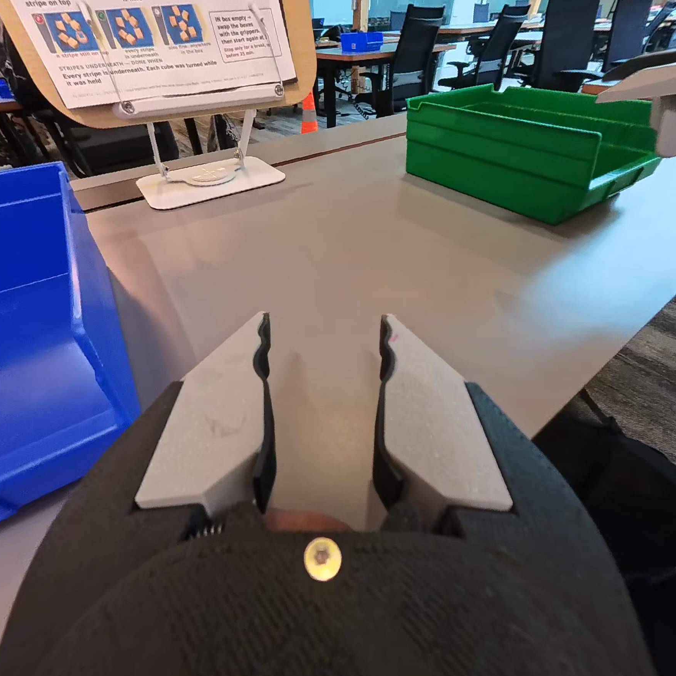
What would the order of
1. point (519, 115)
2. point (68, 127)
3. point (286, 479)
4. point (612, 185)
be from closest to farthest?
point (286, 479)
point (612, 185)
point (519, 115)
point (68, 127)

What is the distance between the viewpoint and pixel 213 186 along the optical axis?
0.507 metres

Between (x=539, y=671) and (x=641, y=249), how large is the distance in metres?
0.477

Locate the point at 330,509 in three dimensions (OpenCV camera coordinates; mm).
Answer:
(-5, 97, 171)

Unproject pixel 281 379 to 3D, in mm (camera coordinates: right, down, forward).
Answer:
(-45, 33, 234)

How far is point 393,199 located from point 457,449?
0.466m

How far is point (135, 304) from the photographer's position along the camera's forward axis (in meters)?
0.298

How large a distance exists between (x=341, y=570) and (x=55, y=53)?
51.0 centimetres

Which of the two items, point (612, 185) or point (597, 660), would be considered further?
point (612, 185)

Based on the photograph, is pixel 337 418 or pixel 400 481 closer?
pixel 400 481

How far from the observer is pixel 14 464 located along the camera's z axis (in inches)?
5.37

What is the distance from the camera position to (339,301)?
0.302 metres

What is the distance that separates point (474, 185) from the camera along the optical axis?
0.464 meters

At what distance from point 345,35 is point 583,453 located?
345.1 cm

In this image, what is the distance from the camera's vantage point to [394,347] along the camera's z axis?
0.108 metres

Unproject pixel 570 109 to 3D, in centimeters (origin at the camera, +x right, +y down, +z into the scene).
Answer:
(35.6, -35.1, 50.0)

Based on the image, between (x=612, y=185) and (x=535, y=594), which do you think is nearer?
(x=535, y=594)

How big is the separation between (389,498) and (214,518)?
4.0 cm

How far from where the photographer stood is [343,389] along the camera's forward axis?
22.8 cm

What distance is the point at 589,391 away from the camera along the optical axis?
3.752 ft

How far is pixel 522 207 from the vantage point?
42.5cm

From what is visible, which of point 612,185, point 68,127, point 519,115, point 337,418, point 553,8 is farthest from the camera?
point 553,8

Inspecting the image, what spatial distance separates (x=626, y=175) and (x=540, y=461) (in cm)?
50.8
